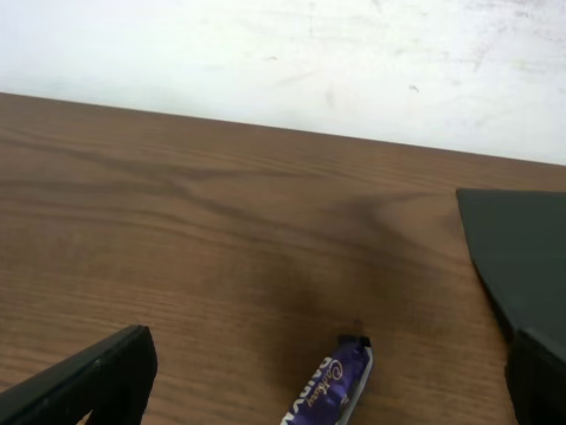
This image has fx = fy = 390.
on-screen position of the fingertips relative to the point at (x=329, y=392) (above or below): above
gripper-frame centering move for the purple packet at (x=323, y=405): left 2 millimetres; down 143 millimetres
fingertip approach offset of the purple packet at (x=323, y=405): 92 millimetres
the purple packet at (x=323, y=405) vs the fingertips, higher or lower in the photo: lower
